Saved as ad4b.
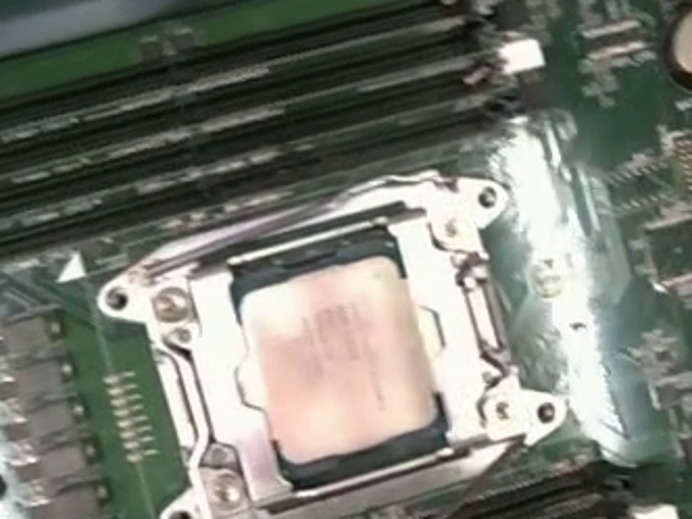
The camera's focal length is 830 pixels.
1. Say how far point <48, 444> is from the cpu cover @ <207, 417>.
37 mm
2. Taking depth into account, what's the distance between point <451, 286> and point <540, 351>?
30 mm
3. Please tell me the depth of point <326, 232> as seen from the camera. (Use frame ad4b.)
200 mm
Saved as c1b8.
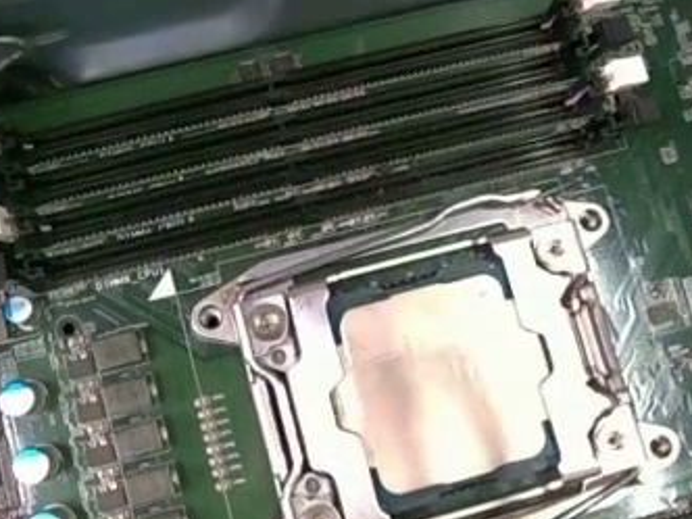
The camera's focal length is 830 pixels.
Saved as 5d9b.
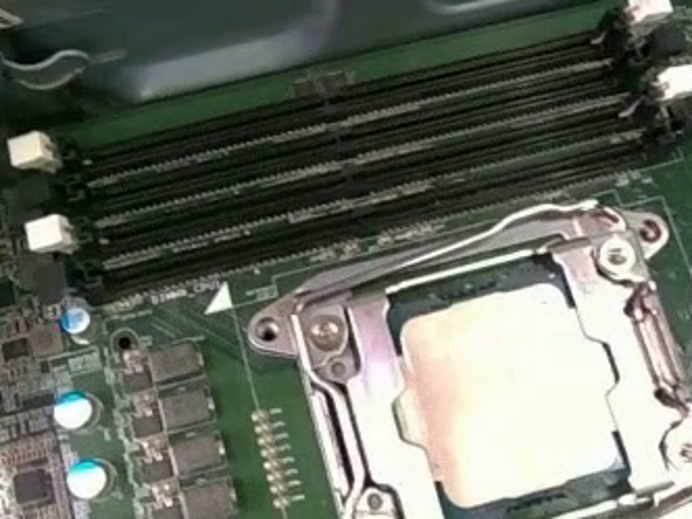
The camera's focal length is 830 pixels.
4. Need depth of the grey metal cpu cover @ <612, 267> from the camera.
190 mm
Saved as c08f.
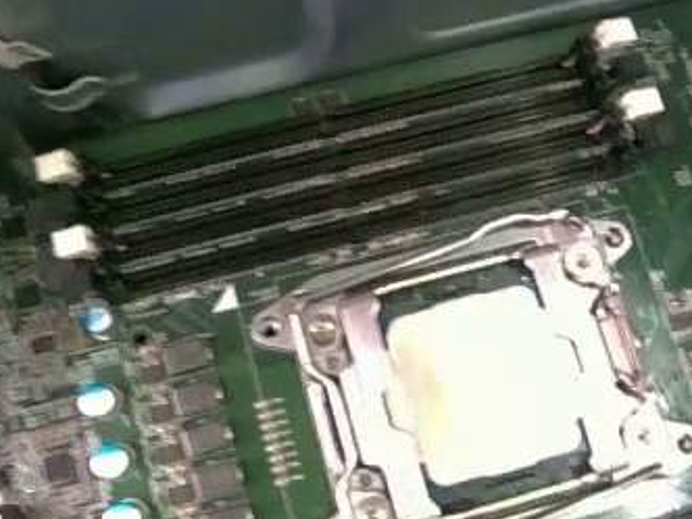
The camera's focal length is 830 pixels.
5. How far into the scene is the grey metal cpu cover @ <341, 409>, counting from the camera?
202 mm
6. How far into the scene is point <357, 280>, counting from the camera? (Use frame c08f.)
211 mm
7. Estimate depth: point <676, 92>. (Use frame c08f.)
234 mm
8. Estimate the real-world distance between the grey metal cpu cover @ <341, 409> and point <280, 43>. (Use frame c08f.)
93 mm
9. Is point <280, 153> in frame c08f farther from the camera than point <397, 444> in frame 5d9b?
yes
